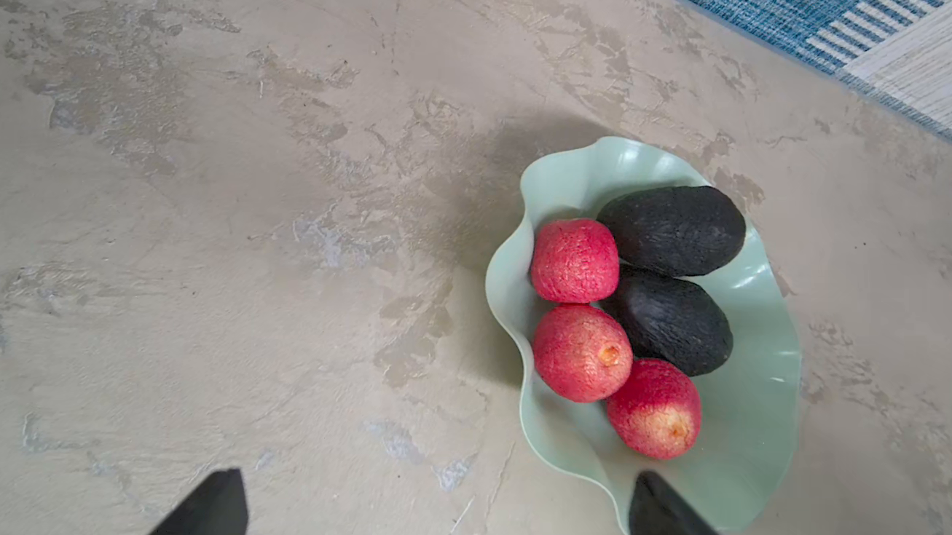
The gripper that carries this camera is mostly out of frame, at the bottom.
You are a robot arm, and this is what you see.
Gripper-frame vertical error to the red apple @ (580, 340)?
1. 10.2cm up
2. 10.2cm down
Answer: 2
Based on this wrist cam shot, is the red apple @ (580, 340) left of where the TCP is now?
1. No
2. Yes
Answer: 1
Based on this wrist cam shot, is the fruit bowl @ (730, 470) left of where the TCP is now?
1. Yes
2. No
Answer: 2
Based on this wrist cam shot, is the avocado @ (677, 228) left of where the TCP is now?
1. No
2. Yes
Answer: 1
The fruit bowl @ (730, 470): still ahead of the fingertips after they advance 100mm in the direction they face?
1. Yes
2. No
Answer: 1
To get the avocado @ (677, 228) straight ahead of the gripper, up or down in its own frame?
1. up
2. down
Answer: 2
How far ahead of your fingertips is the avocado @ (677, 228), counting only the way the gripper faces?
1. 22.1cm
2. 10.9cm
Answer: 1
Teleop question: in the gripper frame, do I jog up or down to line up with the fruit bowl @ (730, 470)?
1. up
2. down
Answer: 2
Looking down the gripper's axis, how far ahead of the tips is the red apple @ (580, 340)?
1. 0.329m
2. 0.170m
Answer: 2
